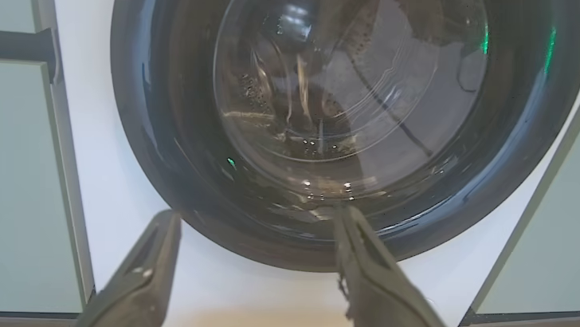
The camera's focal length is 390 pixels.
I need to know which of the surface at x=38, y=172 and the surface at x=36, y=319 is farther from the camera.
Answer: The surface at x=36, y=319 is the farther one.
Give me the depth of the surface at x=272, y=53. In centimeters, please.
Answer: It's about 43.2 centimetres away.
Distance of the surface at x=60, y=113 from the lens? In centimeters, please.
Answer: It's roughly 40.6 centimetres from the lens.
